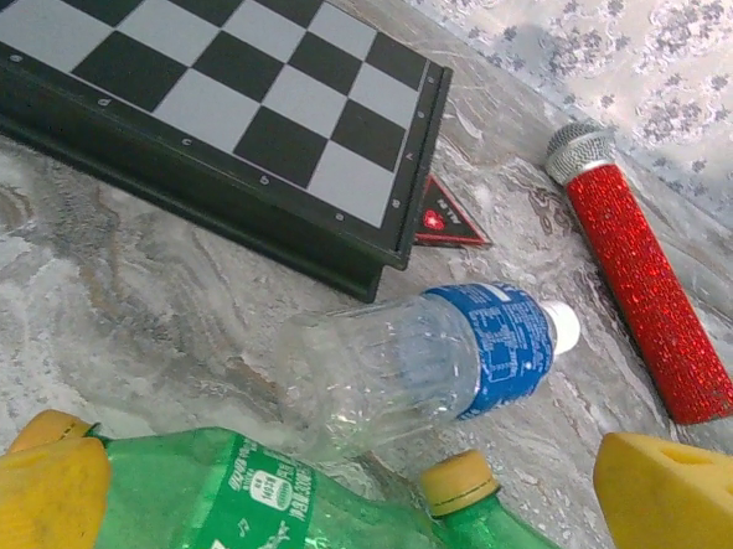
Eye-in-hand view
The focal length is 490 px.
> Suppose the blue-labelled bottle at column 370, row 376 slid a tiny bit right within the picture. Would its on-screen distance from the green bottle at column 497, row 543 grow?
no
> From the camera's view, which side of the green bottle at column 497, row 543 should I push, left or right, to slide it toward the blue-labelled bottle at column 370, row 376?
right
> Seen from the camera, would moving rightward make the gripper's sideways miss of the yellow cap at column 455, row 483 worse?
no
